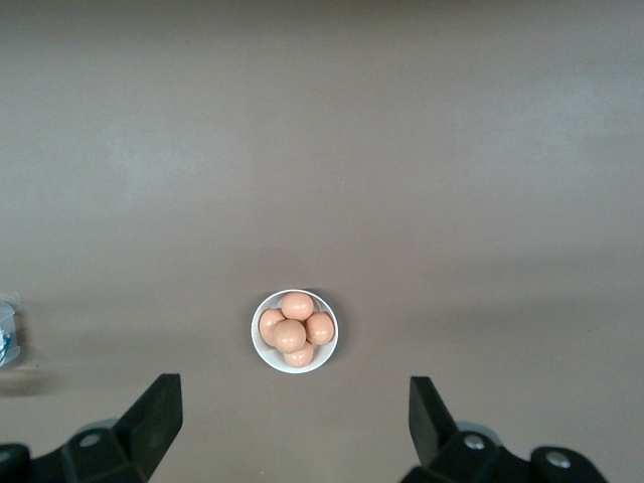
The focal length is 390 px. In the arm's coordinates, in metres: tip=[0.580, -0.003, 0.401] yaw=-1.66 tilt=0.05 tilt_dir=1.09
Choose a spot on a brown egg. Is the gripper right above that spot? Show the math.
Brown egg: pixel (320, 329)
Going straight down, the gripper lands at: (326, 257)
Gap right in the image ≈ -0.008 m
Gap up in the image ≈ -0.092 m
Image right, in the arm's axes = (cos(yaw), sin(yaw)) = (cos(-1.66), sin(-1.66)) = (-0.089, -0.996)
Image up, in the arm's axes = (-sin(yaw), cos(yaw)) = (0.996, -0.089)
Move = gap right · image right + gap up · image up = -0.008 · (-0.089, -0.996) + (-0.092) · (0.996, -0.089) = (-0.091, 0.016) m
Target = tip + move = (0.580, -0.003) + (-0.091, 0.016) = (0.489, 0.013) m
Distance to move = √((-0.091)² + 0.016²) = 0.092 m
Lined up (within 0.02 m)? 0.092 ≥ 0.02, so no
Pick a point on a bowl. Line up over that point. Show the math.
Bowl: pixel (272, 356)
Going straight down, the gripper lands at: (326, 257)
Gap right in the image ≈ -0.076 m
Gap up in the image ≈ -0.135 m
Image right, in the arm's axes = (cos(yaw), sin(yaw)) = (cos(-1.66), sin(-1.66)) = (-0.089, -0.996)
Image up, in the arm's axes = (-sin(yaw), cos(yaw)) = (0.996, -0.089)
Move = gap right · image right + gap up · image up = -0.076 · (-0.089, -0.996) + (-0.135) · (0.996, -0.089) = (-0.128, 0.088) m
Target = tip + move = (0.580, -0.003) + (-0.128, 0.088) = (0.452, 0.085) m
Distance to move = √((-0.128)² + 0.088²) = 0.155 m
Already lined up (within 0.02 m)? 0.155 ≥ 0.02, so no
